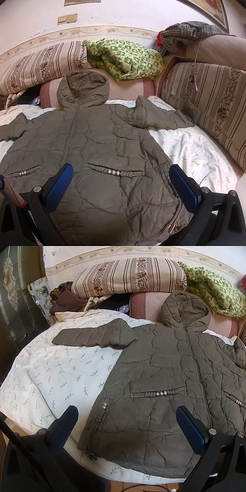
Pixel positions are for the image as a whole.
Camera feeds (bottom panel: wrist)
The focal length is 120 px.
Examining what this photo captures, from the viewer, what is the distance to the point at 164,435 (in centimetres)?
18.1

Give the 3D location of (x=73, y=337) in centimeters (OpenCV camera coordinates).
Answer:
(-23.4, -14.8, 49.9)

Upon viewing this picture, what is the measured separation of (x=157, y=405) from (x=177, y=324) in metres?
0.45

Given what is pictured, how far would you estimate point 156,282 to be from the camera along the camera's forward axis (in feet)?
1.71

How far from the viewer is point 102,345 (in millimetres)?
452

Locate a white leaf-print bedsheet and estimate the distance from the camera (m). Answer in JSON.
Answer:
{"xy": [56, 374], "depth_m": 0.347}

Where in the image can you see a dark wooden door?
[5, 312]

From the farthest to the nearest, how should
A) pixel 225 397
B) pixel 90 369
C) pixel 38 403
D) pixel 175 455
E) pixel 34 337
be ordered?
pixel 34 337
pixel 90 369
pixel 38 403
pixel 225 397
pixel 175 455

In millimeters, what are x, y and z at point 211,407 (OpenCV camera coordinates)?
(208, 89, 207)

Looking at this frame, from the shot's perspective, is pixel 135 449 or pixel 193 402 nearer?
pixel 135 449

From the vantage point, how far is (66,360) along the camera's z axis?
40.6 cm

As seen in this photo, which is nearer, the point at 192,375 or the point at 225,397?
the point at 225,397

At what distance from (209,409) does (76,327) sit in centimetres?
71.6

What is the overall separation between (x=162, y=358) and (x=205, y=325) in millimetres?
411

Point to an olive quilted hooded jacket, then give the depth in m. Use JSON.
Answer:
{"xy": [175, 378], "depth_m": 0.280}

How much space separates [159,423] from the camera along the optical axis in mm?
203

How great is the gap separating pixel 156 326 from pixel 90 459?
0.56m

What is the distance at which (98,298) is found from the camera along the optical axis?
2.260 ft

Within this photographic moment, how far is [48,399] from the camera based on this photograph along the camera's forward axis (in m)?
0.28

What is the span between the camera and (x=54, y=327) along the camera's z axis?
642 millimetres

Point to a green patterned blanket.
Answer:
[217, 293]
